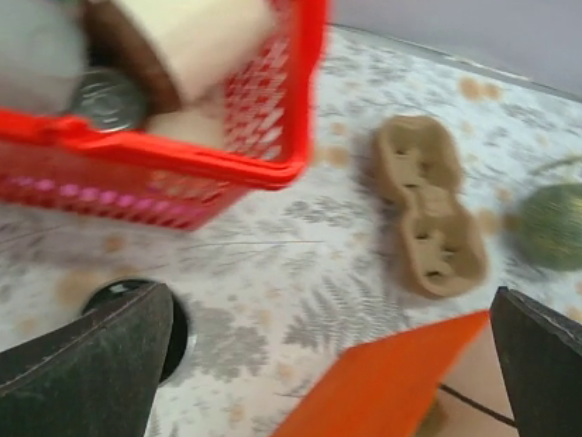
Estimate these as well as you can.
- What depth does the camera see the surface at (199,155) at (inches)?
- About 13.6 inches from the camera.
- How far off is the surface at (341,167) from the surface at (199,155) (inches)?
- Roughly 13.5 inches in a straight line.
- If you measured from the camera, would the surface at (68,193) or the surface at (341,167) be closer?
- Going with the surface at (68,193).
- Does the surface at (306,306) sit beyond the 40 inches mark from the camera? Yes or no?
- no
- Find the depth of the surface at (103,183). In inches, please.
- Close to 17.4 inches.
- distance from camera to the surface at (355,35) (inches)?
- 29.2 inches or so.
- does the surface at (561,2) exceed 10 inches in distance from the camera
Yes or no?
- yes
